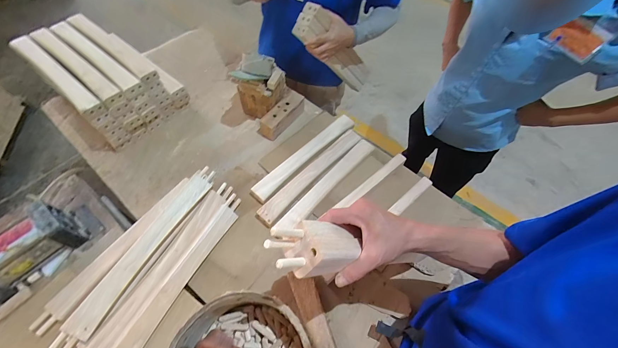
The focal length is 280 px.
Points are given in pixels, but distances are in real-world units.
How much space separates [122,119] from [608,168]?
229.1 cm

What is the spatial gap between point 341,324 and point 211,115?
683mm

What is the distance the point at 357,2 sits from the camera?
74.8 cm

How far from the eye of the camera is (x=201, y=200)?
0.656m

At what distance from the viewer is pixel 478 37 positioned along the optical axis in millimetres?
774

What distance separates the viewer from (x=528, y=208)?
5.581ft

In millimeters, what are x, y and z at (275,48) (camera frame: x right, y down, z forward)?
(-105, -385, 848)

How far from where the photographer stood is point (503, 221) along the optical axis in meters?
1.486

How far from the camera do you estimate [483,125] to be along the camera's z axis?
0.825m

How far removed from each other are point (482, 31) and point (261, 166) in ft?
2.326

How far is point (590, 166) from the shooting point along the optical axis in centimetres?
156.3

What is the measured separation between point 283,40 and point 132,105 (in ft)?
1.421

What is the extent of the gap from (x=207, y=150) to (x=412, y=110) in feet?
4.930

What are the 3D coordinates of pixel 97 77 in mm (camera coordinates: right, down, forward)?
(-520, -235, 674)

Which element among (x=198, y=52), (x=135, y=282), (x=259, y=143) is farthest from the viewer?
(x=198, y=52)

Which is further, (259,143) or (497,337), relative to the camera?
(259,143)

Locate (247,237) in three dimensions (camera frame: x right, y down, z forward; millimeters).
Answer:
(-150, 154, 662)

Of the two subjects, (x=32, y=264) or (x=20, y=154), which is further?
(x=20, y=154)

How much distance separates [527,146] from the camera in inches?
63.38

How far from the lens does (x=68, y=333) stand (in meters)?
0.477

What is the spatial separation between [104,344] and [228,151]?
0.491m

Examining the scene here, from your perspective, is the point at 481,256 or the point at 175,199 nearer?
the point at 481,256

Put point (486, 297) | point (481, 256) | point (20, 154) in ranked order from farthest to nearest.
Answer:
point (20, 154) > point (481, 256) > point (486, 297)
